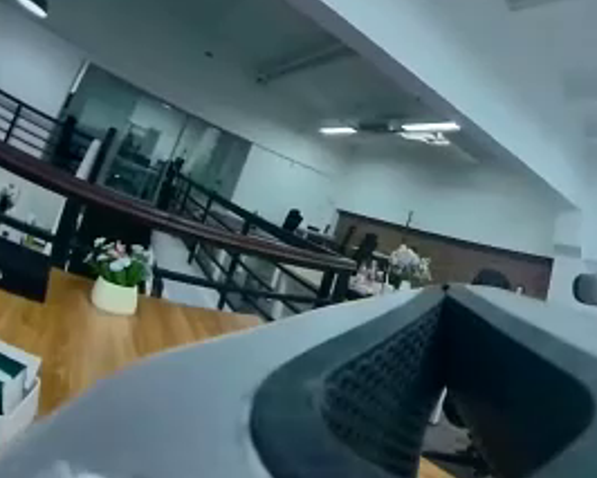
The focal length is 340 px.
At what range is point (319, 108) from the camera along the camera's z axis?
21.741ft

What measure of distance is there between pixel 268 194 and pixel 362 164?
1.919 m

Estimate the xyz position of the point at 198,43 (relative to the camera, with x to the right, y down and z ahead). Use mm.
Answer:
(-2092, -3390, 5976)

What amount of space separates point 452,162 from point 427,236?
1.373 m

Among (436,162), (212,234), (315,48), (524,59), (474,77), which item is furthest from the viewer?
(436,162)

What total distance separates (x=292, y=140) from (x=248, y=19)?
8.054ft

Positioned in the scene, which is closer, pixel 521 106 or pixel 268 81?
pixel 521 106

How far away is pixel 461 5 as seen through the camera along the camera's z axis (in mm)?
1862

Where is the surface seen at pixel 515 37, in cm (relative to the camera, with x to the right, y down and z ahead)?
(183.8, -176.1, 221.3)

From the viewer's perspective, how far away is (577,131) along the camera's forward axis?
10.403 ft

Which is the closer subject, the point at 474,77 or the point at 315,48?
the point at 474,77

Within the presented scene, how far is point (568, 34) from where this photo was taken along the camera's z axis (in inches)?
81.07

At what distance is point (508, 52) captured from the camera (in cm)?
221.6

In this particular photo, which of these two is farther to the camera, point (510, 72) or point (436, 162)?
point (436, 162)

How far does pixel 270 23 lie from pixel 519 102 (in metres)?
3.750

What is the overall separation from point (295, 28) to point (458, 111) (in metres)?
3.346

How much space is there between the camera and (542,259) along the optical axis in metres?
4.103

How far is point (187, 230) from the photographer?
58.95 inches

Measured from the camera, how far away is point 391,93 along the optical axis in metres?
5.107

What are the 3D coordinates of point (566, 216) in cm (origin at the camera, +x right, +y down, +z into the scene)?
(346.4, -7.4, 363.1)

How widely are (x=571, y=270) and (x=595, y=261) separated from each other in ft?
1.187

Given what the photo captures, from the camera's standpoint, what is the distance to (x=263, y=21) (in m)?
4.495

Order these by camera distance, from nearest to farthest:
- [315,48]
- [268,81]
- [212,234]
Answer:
[212,234] < [315,48] < [268,81]
